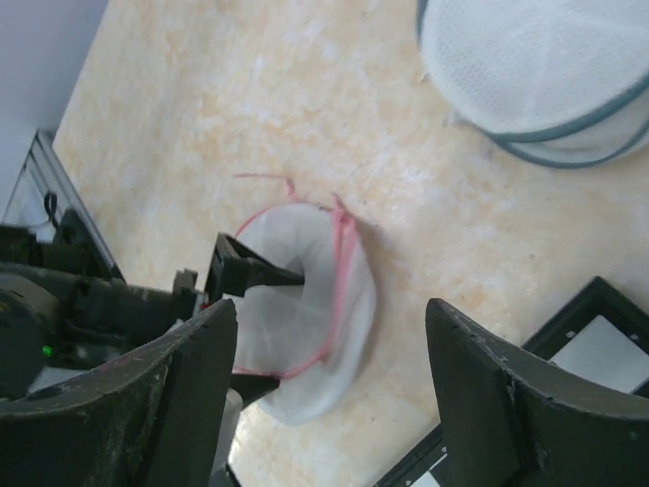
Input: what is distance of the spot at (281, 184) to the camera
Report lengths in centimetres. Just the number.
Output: 40.7
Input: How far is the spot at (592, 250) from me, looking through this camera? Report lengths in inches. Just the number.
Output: 9.8
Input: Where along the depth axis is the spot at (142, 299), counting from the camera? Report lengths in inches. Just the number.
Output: 10.6
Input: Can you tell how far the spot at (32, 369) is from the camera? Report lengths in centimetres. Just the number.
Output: 19.5
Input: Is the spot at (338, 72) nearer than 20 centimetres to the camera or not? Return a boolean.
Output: false
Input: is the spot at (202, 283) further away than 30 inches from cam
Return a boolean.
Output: false
